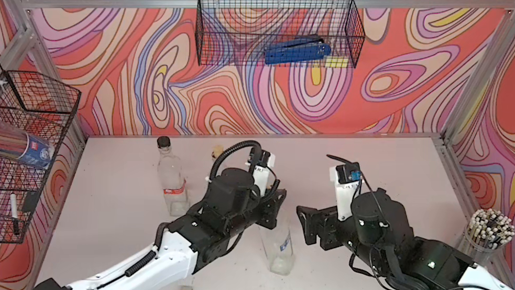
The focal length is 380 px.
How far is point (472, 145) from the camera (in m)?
1.150
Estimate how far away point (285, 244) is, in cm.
85.0
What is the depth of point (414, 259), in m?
0.529
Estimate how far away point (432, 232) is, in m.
1.034
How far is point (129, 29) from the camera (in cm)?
99.1
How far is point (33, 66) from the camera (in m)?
1.008
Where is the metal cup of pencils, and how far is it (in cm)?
(490, 228), 80.1 cm
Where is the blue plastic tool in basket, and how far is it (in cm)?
(315, 47), 87.9 cm
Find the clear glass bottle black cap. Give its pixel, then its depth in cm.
(168, 164), 89.0 cm
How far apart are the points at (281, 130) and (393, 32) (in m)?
0.436
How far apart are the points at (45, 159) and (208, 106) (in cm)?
52.6
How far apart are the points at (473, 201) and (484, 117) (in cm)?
24.5
